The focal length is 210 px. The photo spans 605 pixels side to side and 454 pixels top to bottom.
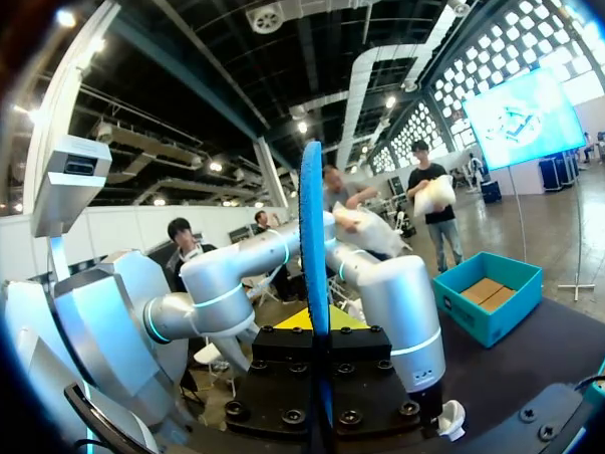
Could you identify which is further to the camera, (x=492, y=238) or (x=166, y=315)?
(x=492, y=238)

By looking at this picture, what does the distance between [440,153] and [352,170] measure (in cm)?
321.7

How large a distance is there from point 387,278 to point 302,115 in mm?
5787

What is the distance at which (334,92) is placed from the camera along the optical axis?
4.456 m

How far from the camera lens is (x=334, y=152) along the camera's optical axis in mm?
6831

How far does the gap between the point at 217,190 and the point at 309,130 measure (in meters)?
3.442

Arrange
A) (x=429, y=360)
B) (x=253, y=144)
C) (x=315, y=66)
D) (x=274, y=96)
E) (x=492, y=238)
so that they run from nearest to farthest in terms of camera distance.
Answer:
(x=429, y=360), (x=492, y=238), (x=315, y=66), (x=274, y=96), (x=253, y=144)

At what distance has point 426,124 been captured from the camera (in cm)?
565.5

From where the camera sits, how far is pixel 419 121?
19.049 ft

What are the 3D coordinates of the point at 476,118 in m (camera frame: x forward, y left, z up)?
(1.108, -1.381, 0.908)

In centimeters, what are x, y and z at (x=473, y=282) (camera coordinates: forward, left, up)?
(69.9, -76.1, -25.4)

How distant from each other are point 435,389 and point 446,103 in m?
7.470

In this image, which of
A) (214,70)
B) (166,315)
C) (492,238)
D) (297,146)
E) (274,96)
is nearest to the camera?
(166,315)

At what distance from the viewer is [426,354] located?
190mm

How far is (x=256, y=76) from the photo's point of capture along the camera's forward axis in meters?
3.498

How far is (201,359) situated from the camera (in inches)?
63.22

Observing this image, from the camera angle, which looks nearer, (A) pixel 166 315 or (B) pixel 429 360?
(B) pixel 429 360

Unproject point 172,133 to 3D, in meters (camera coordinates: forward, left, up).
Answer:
(3.751, 2.980, 2.079)

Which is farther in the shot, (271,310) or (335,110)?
(335,110)

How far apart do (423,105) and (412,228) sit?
4.511 meters

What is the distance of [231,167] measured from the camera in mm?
6222

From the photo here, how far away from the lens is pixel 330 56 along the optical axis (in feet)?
10.920

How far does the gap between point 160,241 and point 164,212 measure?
23.24 inches
